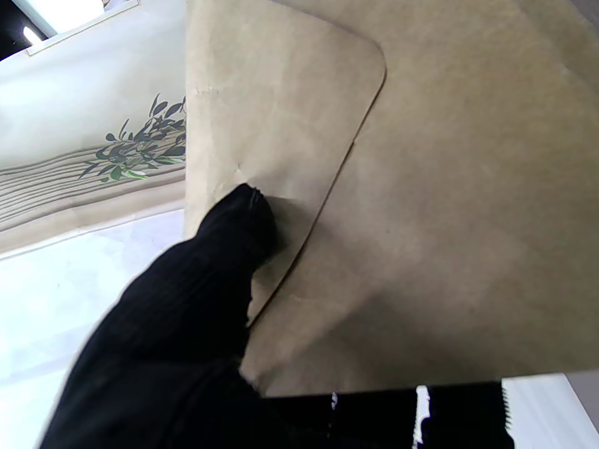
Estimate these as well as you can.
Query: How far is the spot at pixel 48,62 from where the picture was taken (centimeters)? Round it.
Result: 102 cm.
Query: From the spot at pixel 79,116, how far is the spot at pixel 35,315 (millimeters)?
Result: 587 mm.
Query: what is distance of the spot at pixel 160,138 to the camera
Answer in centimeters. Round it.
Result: 80 cm.
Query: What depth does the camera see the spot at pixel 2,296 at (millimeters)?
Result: 573 mm.
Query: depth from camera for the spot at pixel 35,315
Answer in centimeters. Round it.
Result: 54 cm.
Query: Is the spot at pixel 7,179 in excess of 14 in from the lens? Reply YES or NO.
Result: YES.
